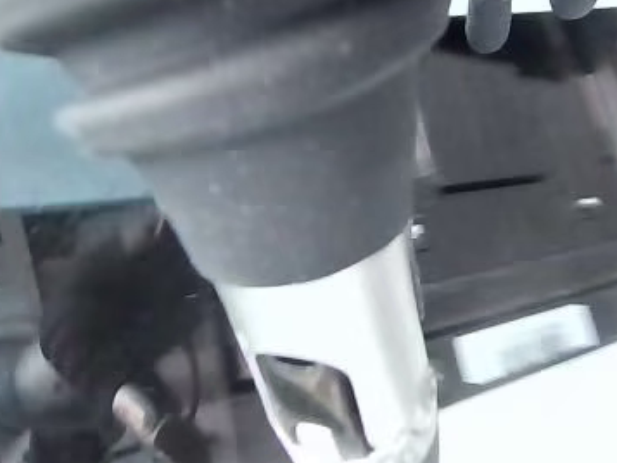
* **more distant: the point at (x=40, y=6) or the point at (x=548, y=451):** The point at (x=548, y=451).
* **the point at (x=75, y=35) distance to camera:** 5 cm.
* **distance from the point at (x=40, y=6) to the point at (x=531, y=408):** 15 cm.
